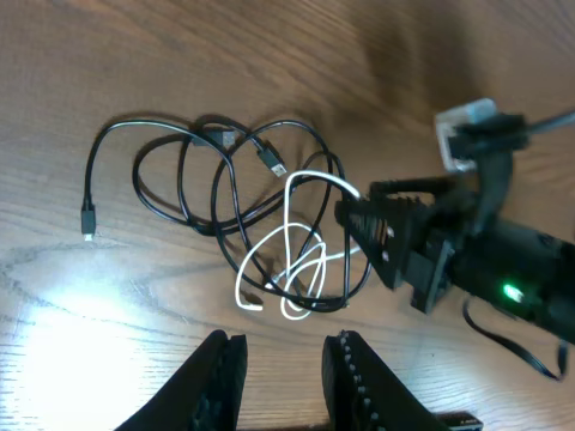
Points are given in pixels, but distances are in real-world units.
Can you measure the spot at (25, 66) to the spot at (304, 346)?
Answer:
38.5 centimeters.
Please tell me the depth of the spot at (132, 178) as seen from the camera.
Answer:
34.5 centimeters.
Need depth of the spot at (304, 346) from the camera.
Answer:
45.7 centimeters.
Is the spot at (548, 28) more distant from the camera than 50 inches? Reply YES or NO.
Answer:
NO.
